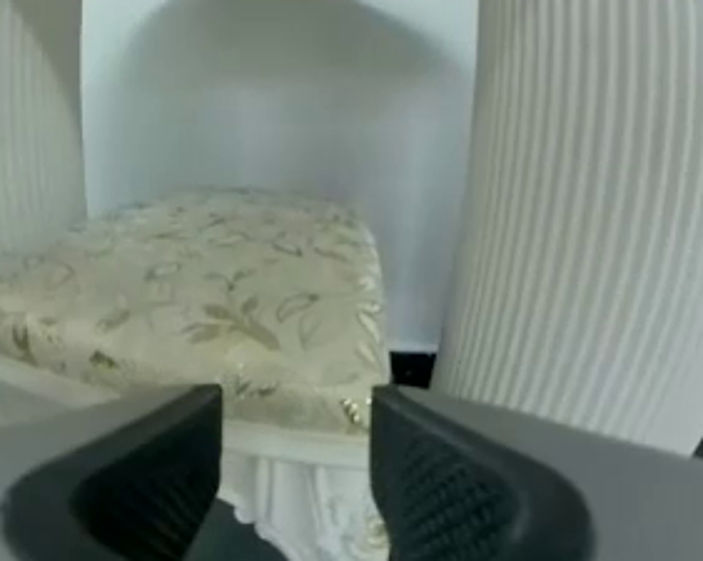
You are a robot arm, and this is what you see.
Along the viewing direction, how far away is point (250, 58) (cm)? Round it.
51 centimetres
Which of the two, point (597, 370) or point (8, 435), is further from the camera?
point (597, 370)
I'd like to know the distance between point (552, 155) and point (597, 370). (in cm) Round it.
15 centimetres
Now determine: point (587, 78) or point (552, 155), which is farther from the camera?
point (552, 155)
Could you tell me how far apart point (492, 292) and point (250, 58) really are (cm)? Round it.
49 centimetres
